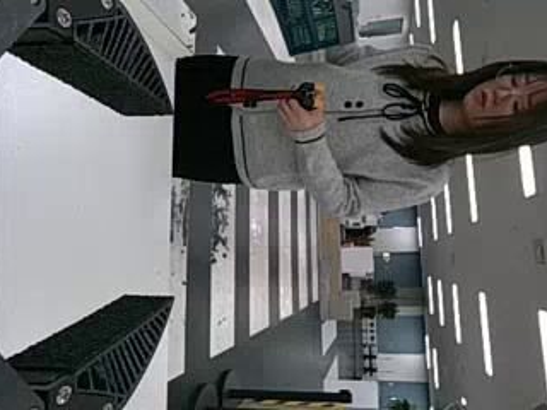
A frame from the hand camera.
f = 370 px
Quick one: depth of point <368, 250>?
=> 8.744 m
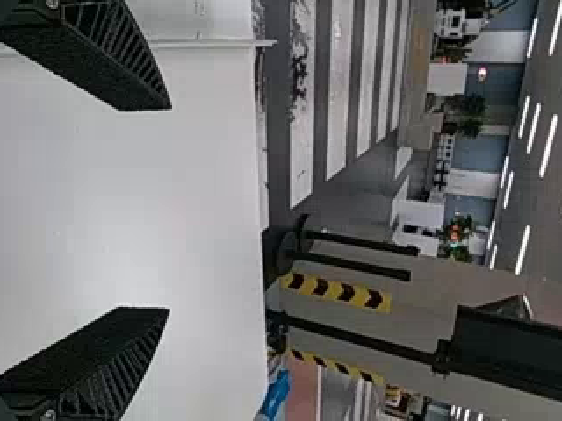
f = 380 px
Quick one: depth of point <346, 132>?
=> 3.661 m
